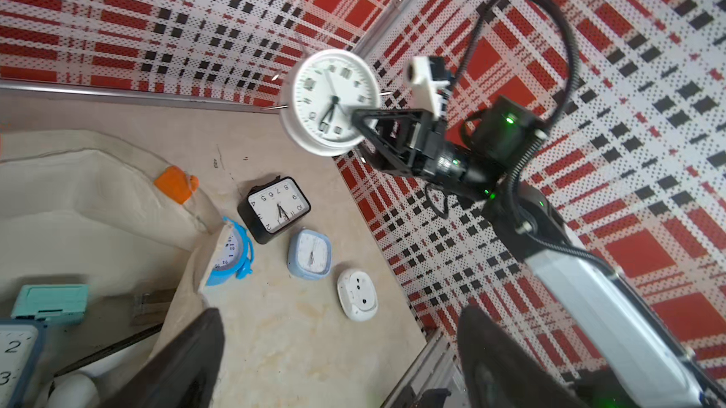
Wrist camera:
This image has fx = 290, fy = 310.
Which is farther from the spot the photo was taken from, the blue alarm clock at (232, 264) or the square blue-framed alarm clock at (311, 248)?
[A] the square blue-framed alarm clock [B] the blue alarm clock
-> A
How wide must the gripper open to fit around the square blue-framed alarm clock at (311, 248)?
[A] 10 centimeters [B] 20 centimeters
-> A
How far apart are the blue alarm clock at (232, 264) and the square blue-framed alarm clock at (311, 248) in real space, point to point?
[A] 28 centimeters [B] 17 centimeters
-> B
